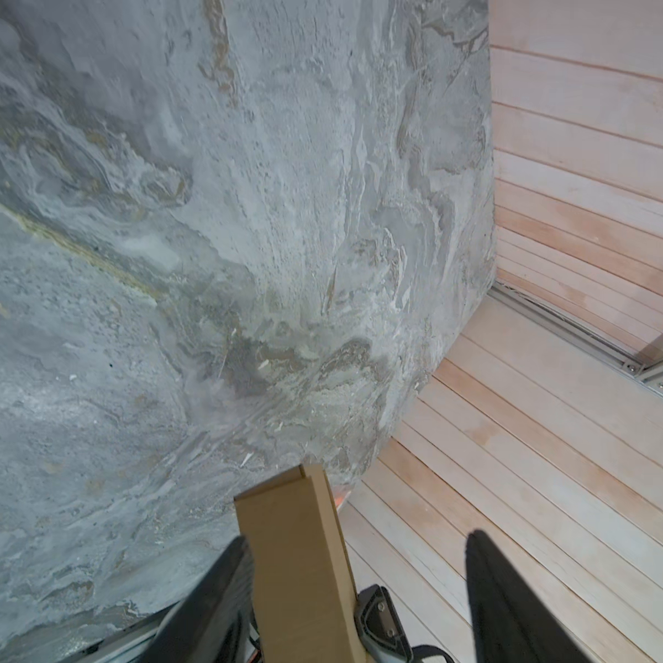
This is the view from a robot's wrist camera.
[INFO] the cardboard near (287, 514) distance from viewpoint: 23 centimetres.
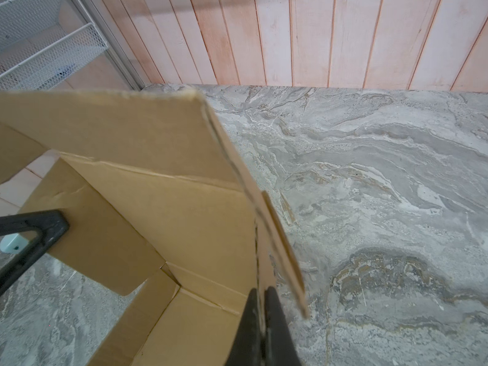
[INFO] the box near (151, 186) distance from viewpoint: 12 centimetres.
